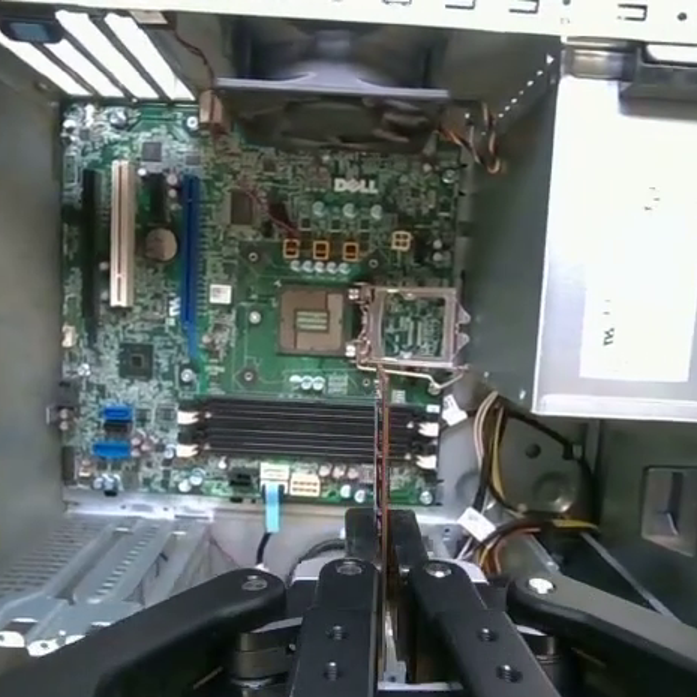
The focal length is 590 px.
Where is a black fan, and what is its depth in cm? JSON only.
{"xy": [315, 86], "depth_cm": 22.1}
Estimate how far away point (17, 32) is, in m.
0.23
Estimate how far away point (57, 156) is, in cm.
35.6
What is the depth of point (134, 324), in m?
0.37
